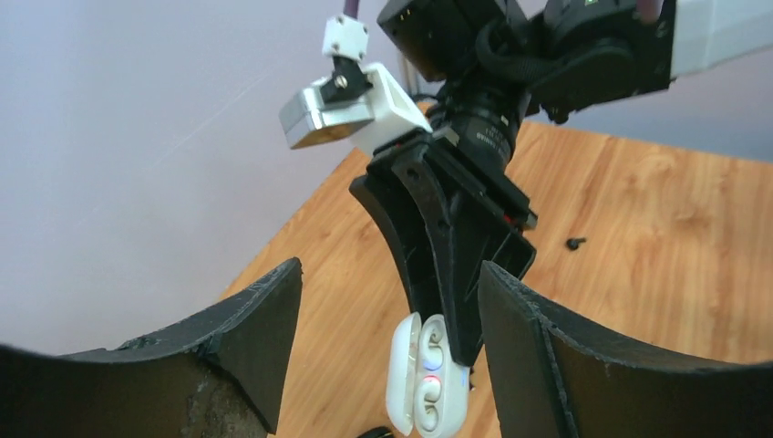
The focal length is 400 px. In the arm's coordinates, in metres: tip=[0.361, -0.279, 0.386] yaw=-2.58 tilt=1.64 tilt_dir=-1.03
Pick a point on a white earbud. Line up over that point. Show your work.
White earbud: at (427, 391)
Spot straight below the gripper: (427, 370)
Gap right in the picture: about -0.001 m
Gap up in the picture: about -0.010 m
Picture right, in the arm's axes = (cos(yaw), sin(yaw)) = (cos(-2.58), sin(-2.58)) = (-0.846, -0.533)
Picture up, in the arm's axes = (-sin(yaw), cos(yaw)) = (0.533, -0.846)
Move = gap right * picture right + gap up * picture up = -0.001 * (-0.846, -0.533) + (-0.010) * (0.533, -0.846) = (-0.004, 0.009) m
Target = tip + move = (0.361, -0.279) + (-0.004, 0.009) = (0.357, -0.270) m
Distance to move = sqrt((-0.004)^2 + 0.009^2) = 0.010 m
Lined up already (within 0.02 m)? 0.010 < 0.02, so yes
